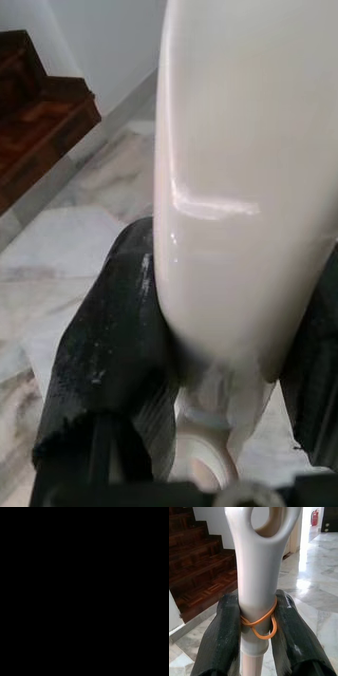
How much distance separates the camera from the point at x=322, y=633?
It's about 1.041 meters away.
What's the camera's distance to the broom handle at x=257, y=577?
Somewhere near 0.065 meters.
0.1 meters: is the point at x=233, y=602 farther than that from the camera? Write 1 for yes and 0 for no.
0
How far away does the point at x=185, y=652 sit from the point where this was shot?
Around 0.997 meters.
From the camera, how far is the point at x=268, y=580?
Roughly 0.066 meters from the viewpoint.
